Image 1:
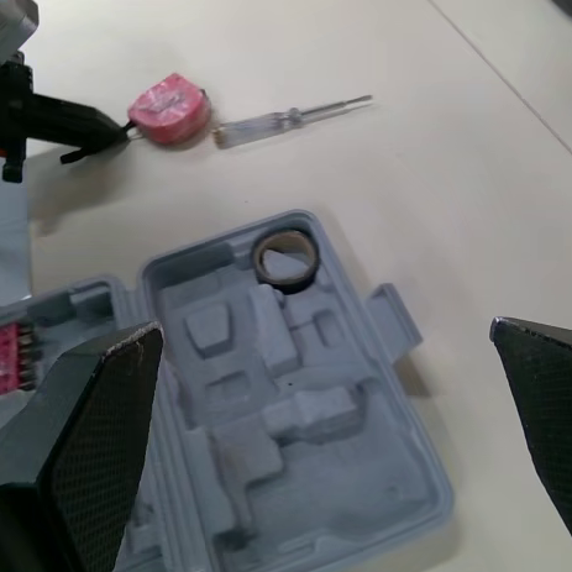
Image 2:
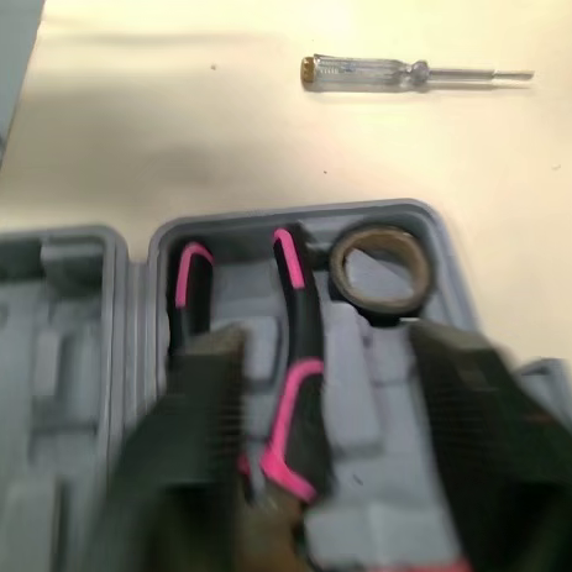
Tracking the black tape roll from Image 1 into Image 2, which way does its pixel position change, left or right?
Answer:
Right
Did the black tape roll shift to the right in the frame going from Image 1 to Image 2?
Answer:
Yes
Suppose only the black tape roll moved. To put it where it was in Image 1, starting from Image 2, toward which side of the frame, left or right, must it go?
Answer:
Left
